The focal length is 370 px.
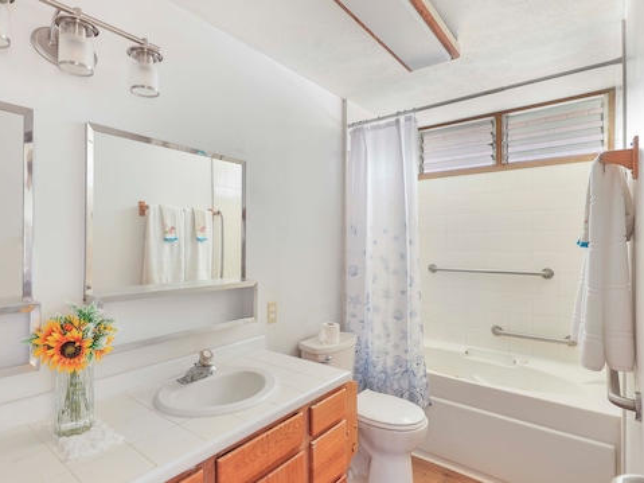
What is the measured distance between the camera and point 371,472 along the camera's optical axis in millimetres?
2008

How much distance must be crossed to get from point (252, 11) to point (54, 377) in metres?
1.64

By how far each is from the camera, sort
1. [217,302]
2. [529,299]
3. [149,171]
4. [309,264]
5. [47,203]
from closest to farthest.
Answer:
[47,203]
[149,171]
[217,302]
[309,264]
[529,299]

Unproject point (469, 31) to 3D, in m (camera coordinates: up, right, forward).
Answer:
(1.00, 0.69, 1.82)

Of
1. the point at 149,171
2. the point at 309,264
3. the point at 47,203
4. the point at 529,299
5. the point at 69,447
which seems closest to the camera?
the point at 69,447

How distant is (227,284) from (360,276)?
1.11 meters

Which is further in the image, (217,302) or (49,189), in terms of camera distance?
(217,302)

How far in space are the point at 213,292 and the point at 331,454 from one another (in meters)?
0.86

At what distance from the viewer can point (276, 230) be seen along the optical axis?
2048 mm

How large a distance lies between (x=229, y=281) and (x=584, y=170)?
2.51 m

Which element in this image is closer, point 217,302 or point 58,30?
point 58,30

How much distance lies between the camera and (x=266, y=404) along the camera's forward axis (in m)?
1.26

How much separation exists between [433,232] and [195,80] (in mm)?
2333

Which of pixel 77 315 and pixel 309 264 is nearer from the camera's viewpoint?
pixel 77 315

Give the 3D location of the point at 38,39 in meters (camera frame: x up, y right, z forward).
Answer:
(0.65, -0.92, 1.09)

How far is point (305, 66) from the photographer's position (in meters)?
2.11

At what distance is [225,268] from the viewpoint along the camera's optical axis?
1730mm

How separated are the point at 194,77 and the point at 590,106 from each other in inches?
105

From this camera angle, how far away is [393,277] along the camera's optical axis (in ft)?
8.04

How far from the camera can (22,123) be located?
3.51 ft

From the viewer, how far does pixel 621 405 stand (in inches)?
50.8

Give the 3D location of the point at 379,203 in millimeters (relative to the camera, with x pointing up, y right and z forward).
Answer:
(253, 375, 2506)

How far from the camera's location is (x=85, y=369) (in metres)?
1.06
